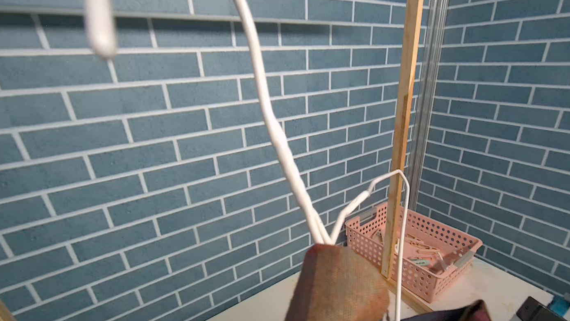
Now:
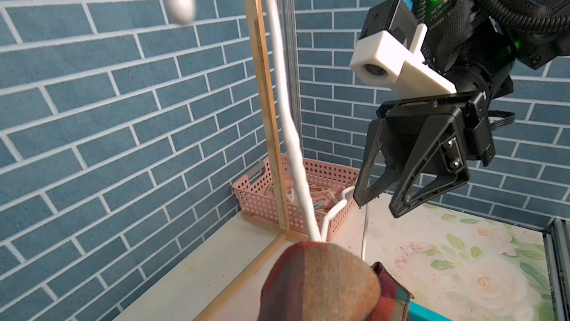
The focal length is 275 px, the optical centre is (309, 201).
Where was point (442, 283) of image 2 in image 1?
out of view
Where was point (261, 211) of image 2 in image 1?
[366, 253]
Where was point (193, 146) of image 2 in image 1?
[324, 183]
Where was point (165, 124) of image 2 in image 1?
[309, 162]
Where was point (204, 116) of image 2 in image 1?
[338, 160]
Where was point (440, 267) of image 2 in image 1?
out of view
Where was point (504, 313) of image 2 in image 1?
out of view
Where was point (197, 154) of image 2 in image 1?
[325, 190]
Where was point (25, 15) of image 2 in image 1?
[250, 81]
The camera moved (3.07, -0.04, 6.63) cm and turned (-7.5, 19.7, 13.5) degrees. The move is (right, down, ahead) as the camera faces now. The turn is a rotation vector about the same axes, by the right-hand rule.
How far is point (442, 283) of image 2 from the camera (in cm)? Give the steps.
In image 1: out of view, so can't triangulate
Depth by eye ≈ 53.3 cm
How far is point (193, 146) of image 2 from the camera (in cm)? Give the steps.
In image 1: (324, 183)
Lens distortion: small
Without the rotation = (324, 183) rotated by (7.5, -19.7, -13.5) degrees = (218, 153)
Shift in x = 218 − 193 = 25 px
Pixels from centre = 218 − 309 = -91 px
Depth = (focal length × move right − pixels from centre × move ahead) ÷ shift = (275 × 3.07 − (-91) × 6.63) ÷ 25 = (844.25 − (-603.33)) ÷ 25 = 1447.58 ÷ 25 = 57.9 cm
